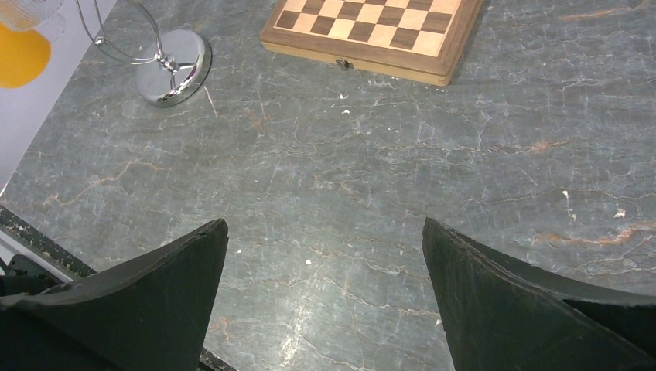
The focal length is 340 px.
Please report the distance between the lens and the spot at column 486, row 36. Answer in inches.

16.5

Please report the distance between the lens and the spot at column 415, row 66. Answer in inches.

16.2

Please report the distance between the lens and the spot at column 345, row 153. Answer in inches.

17.0

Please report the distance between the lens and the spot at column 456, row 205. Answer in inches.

14.6

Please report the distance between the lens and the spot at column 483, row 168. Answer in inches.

14.7

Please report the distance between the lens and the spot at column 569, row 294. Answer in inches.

2.6

